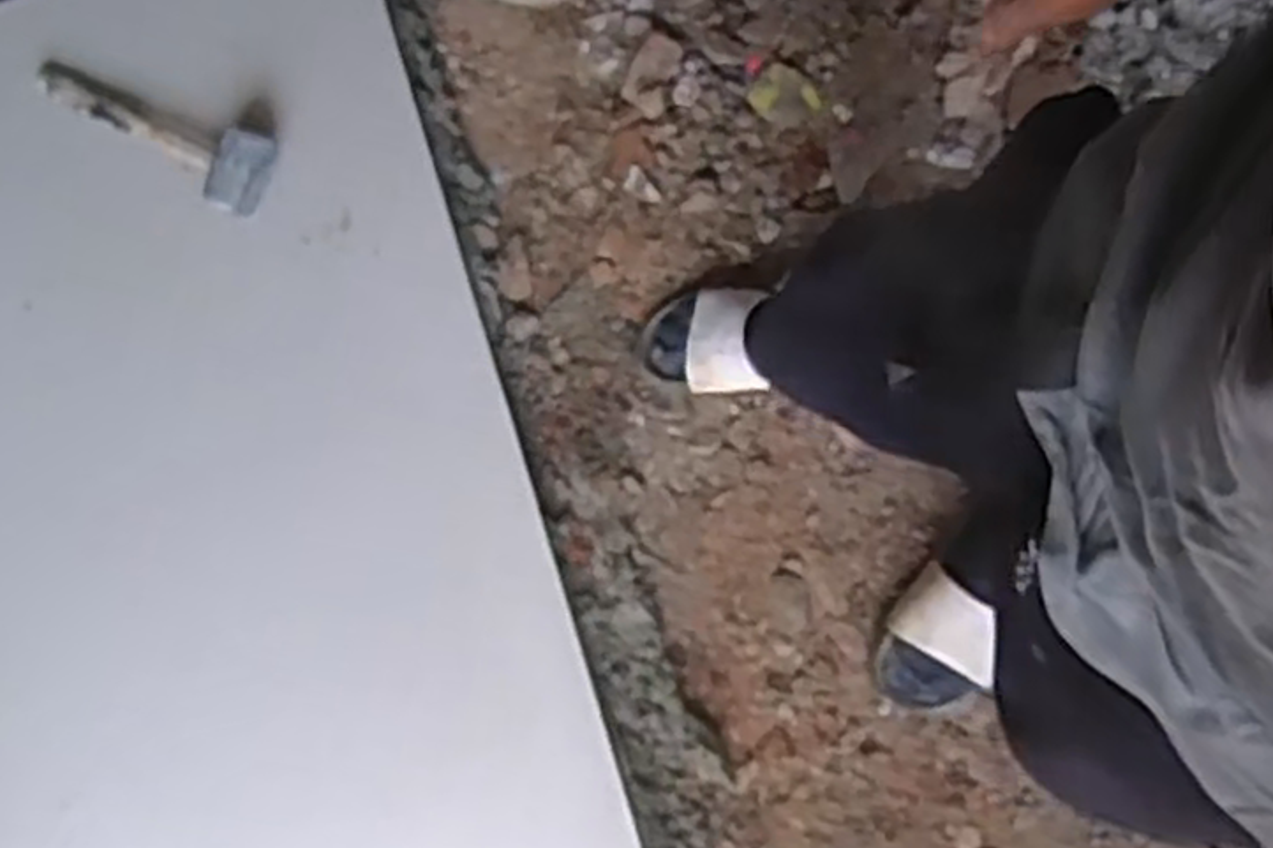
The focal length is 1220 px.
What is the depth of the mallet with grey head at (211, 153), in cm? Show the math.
Opposite edges: (38, 80), (272, 177)
Physical size ≈ 28.1 cm
Size in the image = √((272 - 38)² + (177 - 80)²) = 253 px
Distance from the camera = focal length · physical size / size in the image = 1220 · 28.1 / 253 = 135.5 cm
